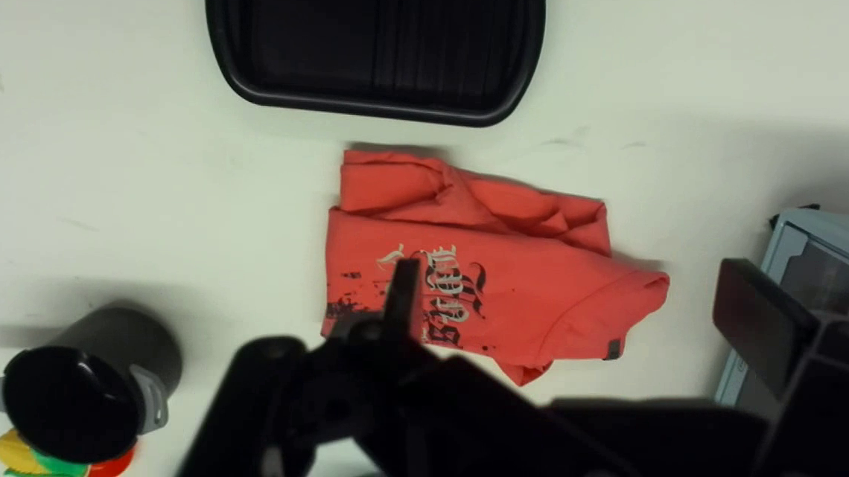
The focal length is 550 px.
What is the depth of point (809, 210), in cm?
46.5
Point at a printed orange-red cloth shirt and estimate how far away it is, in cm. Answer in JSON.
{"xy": [532, 299], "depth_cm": 47.9}
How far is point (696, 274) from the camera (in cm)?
52.0
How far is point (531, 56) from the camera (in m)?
0.43
